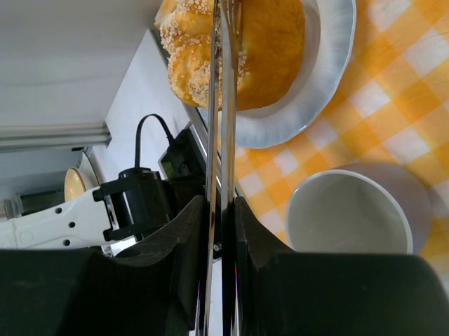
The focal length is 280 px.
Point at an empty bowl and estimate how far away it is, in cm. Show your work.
Location: (351, 216)
Edges: (287, 206), (431, 209)
Size in the image = sqrt((431 - 287)^2 + (209 - 206)^2) = 144 px
Actual size: about 10.9 cm
Distance from the camera = focal length * actual size / size in the image = 280 * 10.9 / 144 = 21.2 cm
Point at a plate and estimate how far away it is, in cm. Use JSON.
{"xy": [330, 63], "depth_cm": 23.0}
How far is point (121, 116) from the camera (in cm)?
58.5
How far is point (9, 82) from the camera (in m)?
0.452
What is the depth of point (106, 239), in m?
0.299
